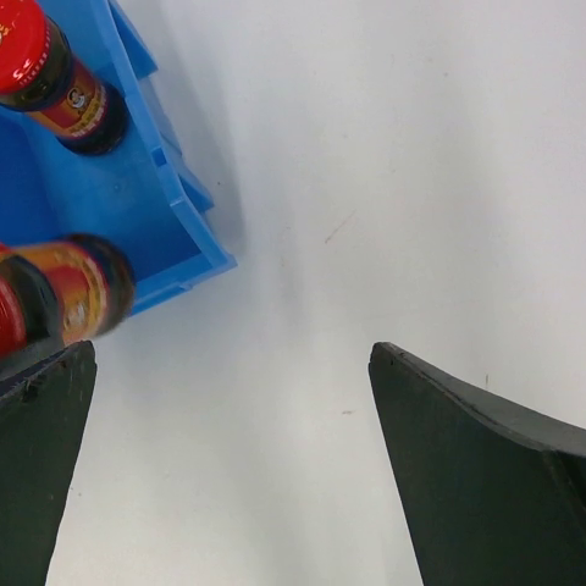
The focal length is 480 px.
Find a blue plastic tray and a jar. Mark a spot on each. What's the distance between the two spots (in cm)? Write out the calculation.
Blue plastic tray: pixel (11, 186), depth: about 37.9 cm
Jar: pixel (11, 51), depth: about 28.8 cm
Gap in the image plane: about 7.4 cm
Depth gap = 37.9 - 28.8 = 9.1 cm
Total distance = sqrt(gap in the image plane^2 + depth gap^2) = sqrt(7.4^2 + 9.1^2) = 11.7 cm
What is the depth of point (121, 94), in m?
0.414
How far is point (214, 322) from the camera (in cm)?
39.4
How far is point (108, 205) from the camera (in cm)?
41.8
